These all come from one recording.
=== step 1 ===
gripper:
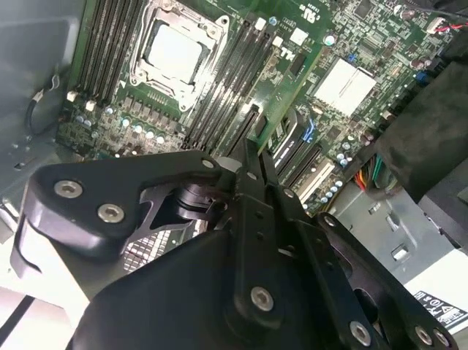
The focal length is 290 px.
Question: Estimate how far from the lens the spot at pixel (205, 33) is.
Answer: The spot at pixel (205, 33) is at a depth of 264 mm.

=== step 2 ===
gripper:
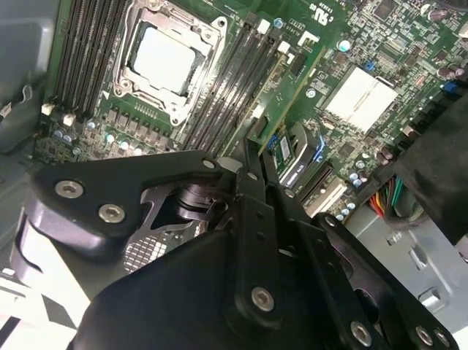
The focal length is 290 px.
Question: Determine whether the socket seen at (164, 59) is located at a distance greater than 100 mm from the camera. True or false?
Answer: True.

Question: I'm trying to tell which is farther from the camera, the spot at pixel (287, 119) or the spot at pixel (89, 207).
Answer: Measured from the camera, the farther of the spot at pixel (287, 119) and the spot at pixel (89, 207) is the spot at pixel (287, 119).

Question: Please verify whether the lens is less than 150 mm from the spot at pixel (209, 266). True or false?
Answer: True.

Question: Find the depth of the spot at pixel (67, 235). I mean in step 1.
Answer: The estimated depth of the spot at pixel (67, 235) from the camera is 68 mm.

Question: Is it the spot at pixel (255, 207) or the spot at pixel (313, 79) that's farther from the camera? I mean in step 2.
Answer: Between the spot at pixel (255, 207) and the spot at pixel (313, 79), the more distant from the lens is the spot at pixel (313, 79).

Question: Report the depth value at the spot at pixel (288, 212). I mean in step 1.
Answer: Relative to the camera, the spot at pixel (288, 212) sits at a depth of 115 mm.

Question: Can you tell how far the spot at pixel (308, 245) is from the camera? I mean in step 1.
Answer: The depth of the spot at pixel (308, 245) is 91 mm.

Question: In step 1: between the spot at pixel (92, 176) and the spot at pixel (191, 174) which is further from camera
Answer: Of the pair the spot at pixel (92, 176) and the spot at pixel (191, 174), the one farther out is the spot at pixel (191, 174).

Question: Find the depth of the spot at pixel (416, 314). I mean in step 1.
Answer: Relative to the camera, the spot at pixel (416, 314) sits at a depth of 88 mm.

